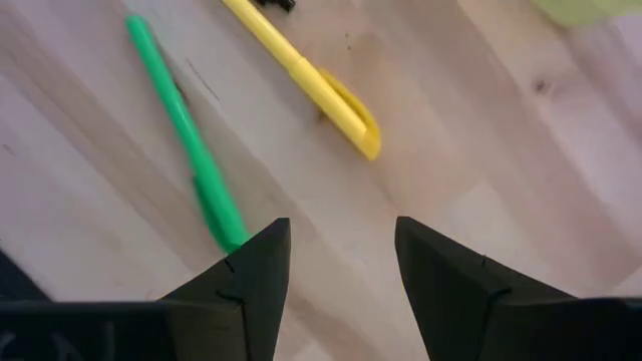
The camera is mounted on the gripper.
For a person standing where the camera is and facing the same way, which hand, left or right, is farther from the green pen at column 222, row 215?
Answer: Right.
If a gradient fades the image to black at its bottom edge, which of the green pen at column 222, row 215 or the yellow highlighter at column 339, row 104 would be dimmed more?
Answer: The green pen.
